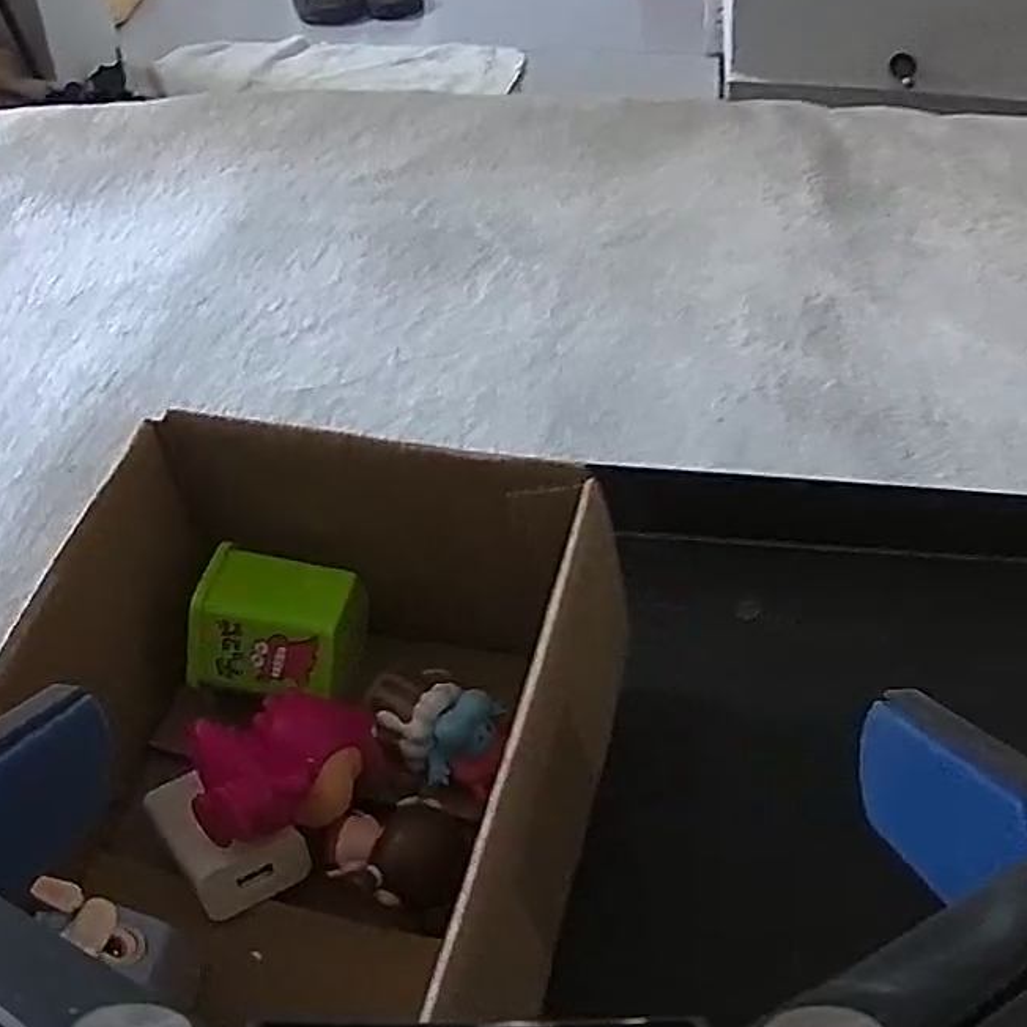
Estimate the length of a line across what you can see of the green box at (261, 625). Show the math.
Real size ≈ 5.5 cm
Opposite edges: (191, 610), (359, 646)
Apparent size = √((359 - 191)² + (646 - 610)²) = 172 px
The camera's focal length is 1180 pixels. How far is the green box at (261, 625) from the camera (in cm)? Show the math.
Depth = focal length · real size / apparent size = 1180 · 5.5 / 172 = 37.7 cm
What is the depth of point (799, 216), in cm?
63.7
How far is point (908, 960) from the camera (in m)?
0.063
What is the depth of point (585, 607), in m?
0.321
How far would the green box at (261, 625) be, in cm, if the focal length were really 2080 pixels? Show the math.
Depth = focal length · real size / apparent size = 2080 · 5.5 / 172 = 66.5 cm
